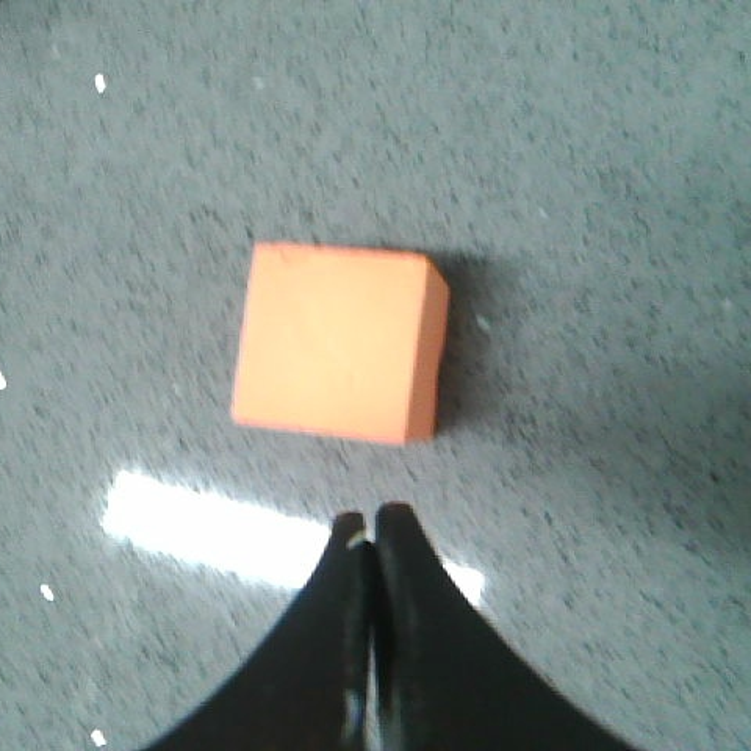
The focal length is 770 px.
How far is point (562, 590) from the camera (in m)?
0.283
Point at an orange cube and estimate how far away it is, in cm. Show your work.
Location: (341, 340)
Edge pixels: (331, 435), (353, 248)
Size in pixels = sqrt((353 - 331)^2 + (435 - 248)^2) = 188 px
True size: about 6.1 cm
Distance = focal length * true size / size in pixels = 770 * 6.1 / 188 = 25.0 cm
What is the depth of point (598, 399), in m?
0.288
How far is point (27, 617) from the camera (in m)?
0.327
